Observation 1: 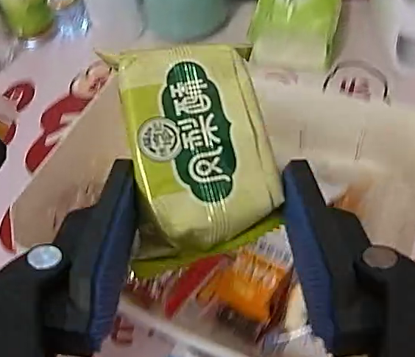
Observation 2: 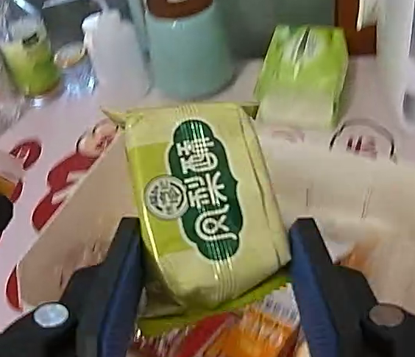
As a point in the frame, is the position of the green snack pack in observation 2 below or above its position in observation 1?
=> Below.
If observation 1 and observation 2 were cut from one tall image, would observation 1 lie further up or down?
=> Down.
